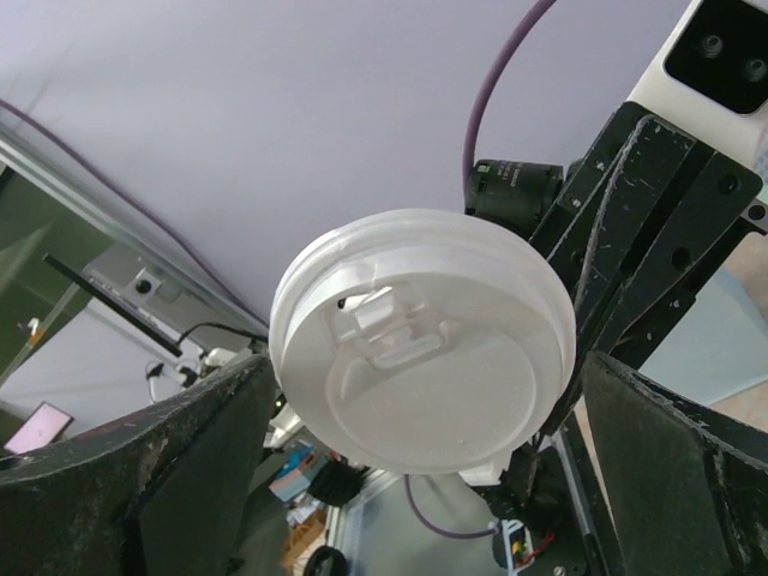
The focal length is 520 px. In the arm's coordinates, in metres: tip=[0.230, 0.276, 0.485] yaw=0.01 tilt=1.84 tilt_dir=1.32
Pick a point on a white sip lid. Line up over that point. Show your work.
White sip lid: at (425, 371)
Where the gripper would land: (428, 363)
Error right in the picture ≈ 0.002 m
Error up in the picture ≈ -0.007 m
Picture right, in the arm's axes = (cos(yaw), sin(yaw)) = (cos(0.01), sin(0.01)) = (1.000, 0.010)
Picture up, in the arm's axes = (-sin(yaw), cos(yaw)) = (-0.010, 1.000)
Move = error right * picture right + error up * picture up = 0.002 * (1.000, 0.010) + (-0.007) * (-0.010, 1.000) = (0.002, -0.007) m
New position = tip + move = (0.230, 0.276) + (0.002, -0.007) = (0.232, 0.269) m
Distance to move = sqrt(0.002^2 + (-0.007)^2) = 0.007 m
Lined up before the move (within 0.02 m)? 0.007 < 0.02, so yes
